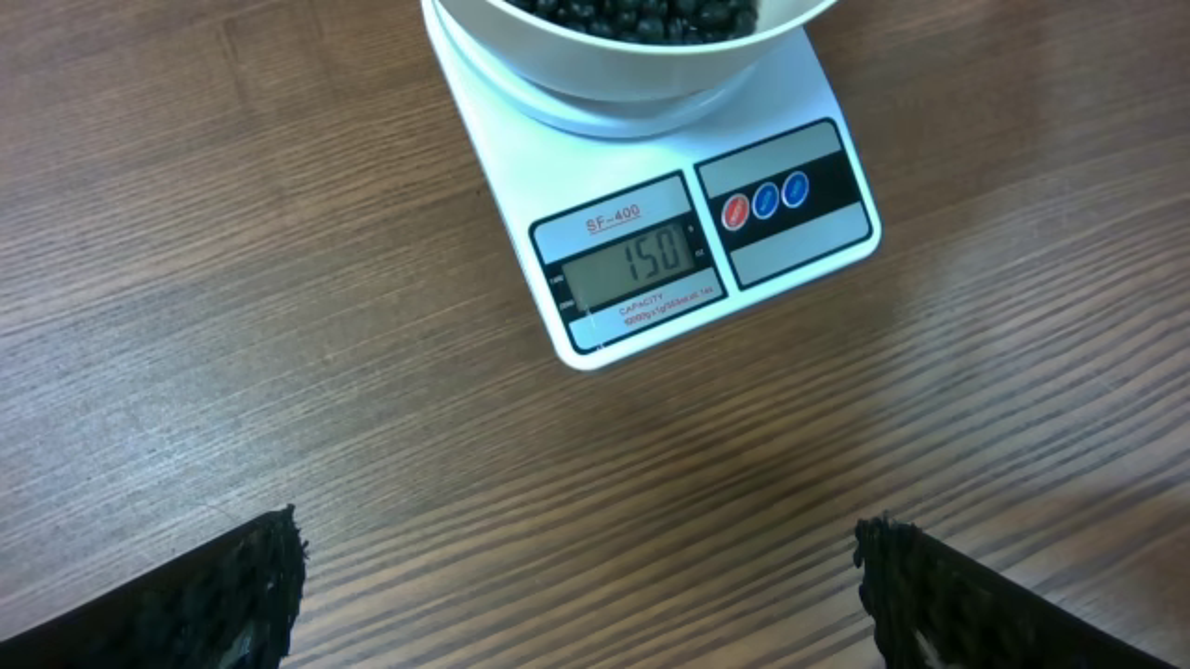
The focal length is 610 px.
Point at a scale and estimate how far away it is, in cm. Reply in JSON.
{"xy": [512, 158], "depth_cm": 23.4}
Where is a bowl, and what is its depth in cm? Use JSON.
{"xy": [614, 75], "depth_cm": 17.8}
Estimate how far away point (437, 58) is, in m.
0.26
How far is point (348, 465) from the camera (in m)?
0.23
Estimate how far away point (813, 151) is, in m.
0.25
